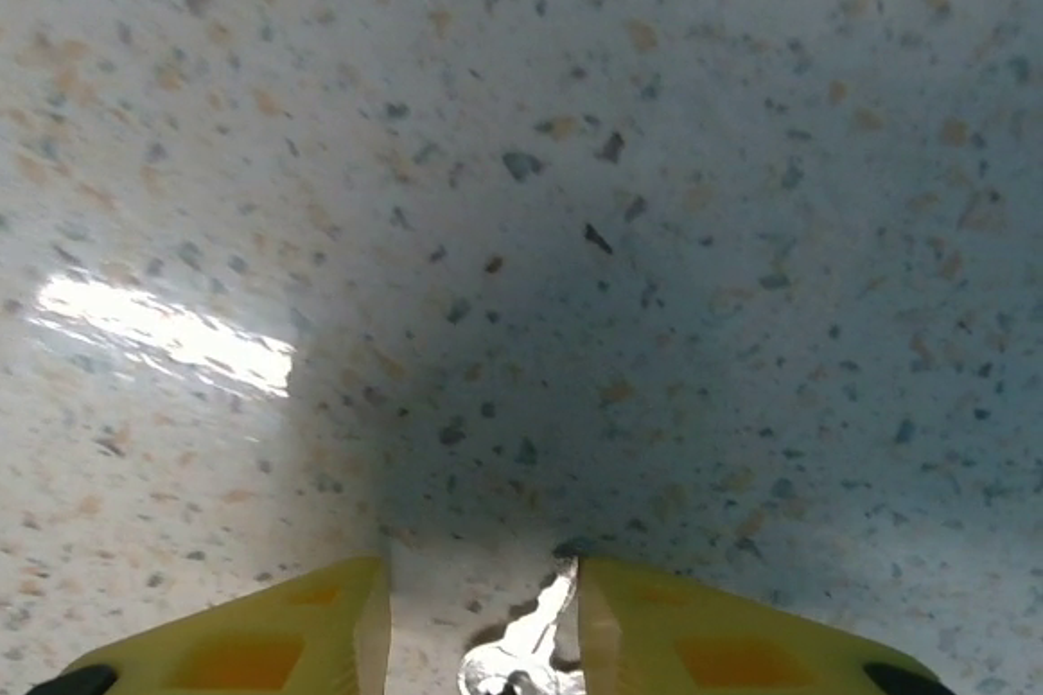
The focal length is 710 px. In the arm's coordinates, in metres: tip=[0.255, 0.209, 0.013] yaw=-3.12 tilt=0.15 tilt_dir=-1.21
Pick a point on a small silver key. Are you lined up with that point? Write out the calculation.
Small silver key: pixel (528, 670)
Going straight down, the gripper lands at: (484, 572)
Error right in the image ~ 0.006 m
Error up in the image ~ -0.018 m
Image right, in the arm's axes = (cos(yaw), sin(yaw)) = (cos(-3.12), sin(-3.12)) = (-1.000, -0.022)
Image up, in the arm's axes = (-sin(yaw), cos(yaw)) = (0.022, -1.000)
Move = error right * image right + error up * image up = 0.006 * (-1.000, -0.022) + (-0.018) * (0.022, -1.000) = (-0.006, 0.018) m
New position = tip + move = (0.255, 0.209) + (-0.006, 0.018) = (0.249, 0.227) m
Length of the move = sqrt((-0.006)**2 + 0.018**2) = 0.019 m
Lined up (within 0.02 m)? 0.019 < 0.02, so yes
